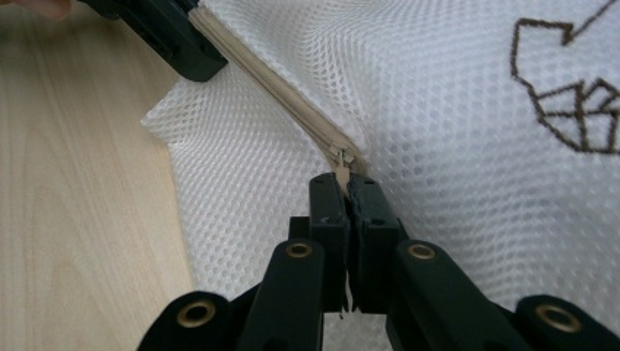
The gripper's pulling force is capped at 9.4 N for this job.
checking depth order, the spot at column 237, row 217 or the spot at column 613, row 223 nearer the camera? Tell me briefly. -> Should be the spot at column 613, row 223.
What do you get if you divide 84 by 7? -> Dividing 84 by 7 gives 12.
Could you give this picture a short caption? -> Gripper holding a mesh bag's zipper pull
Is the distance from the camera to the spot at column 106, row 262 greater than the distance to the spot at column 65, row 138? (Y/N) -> N
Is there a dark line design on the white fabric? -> Yes, at the upper right.
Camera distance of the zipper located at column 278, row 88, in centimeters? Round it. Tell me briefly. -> Roughly 11 cm from the viewpoint.
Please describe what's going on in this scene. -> A black gripper is pinching the pull of a beige zipper on a white mesh fabric item. Another black tool holds the far end of the zipper at the upper left, and everything rests over a light wood-look surface. Part of a brown line drawing shows on the fabric at the right.
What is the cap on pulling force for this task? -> The pulling force is capped at 9.4 N.
